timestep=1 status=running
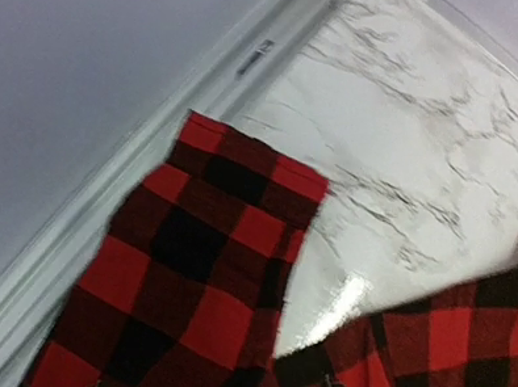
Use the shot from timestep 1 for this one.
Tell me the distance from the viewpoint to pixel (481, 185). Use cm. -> Approximately 31.1 cm
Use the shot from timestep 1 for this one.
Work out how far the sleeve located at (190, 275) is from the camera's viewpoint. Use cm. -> Approximately 25.8 cm
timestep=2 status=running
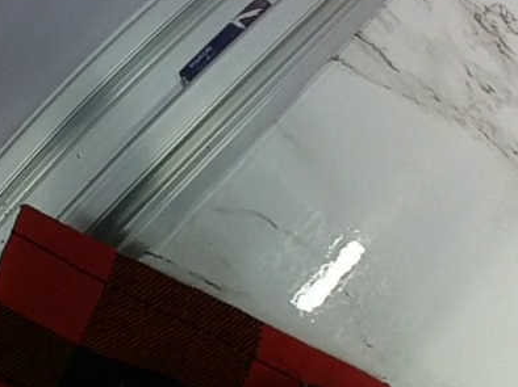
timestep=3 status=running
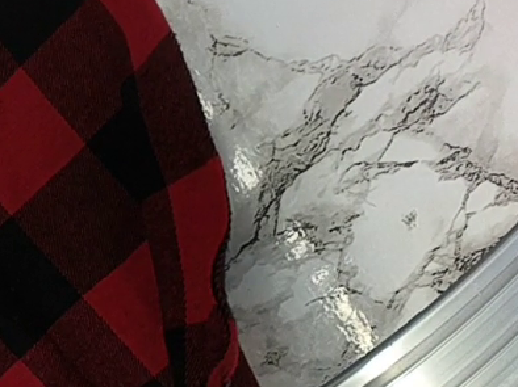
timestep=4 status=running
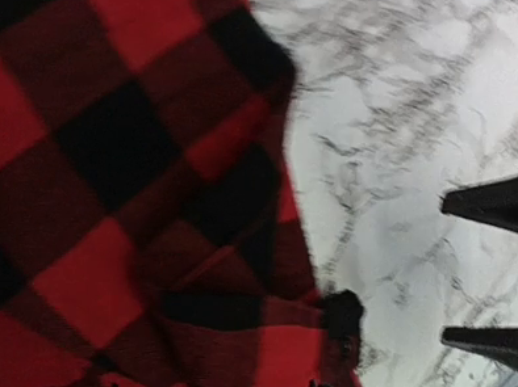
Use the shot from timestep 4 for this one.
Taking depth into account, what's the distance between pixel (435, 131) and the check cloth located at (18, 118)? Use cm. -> Approximately 24.0 cm
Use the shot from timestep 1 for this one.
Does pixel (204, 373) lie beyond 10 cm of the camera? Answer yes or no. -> Yes
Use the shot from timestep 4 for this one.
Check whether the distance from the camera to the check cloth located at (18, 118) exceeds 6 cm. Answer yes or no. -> Yes
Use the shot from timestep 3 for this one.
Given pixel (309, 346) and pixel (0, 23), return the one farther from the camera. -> Pixel (309, 346)
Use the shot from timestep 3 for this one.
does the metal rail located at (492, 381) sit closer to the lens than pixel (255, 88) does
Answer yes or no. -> No
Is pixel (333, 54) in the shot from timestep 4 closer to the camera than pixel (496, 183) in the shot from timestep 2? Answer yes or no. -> No
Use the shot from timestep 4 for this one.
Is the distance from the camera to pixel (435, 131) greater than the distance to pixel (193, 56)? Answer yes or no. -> Yes
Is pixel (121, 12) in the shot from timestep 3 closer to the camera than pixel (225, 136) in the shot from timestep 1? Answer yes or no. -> Yes
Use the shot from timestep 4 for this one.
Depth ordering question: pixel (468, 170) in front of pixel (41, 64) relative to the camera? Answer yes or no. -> No
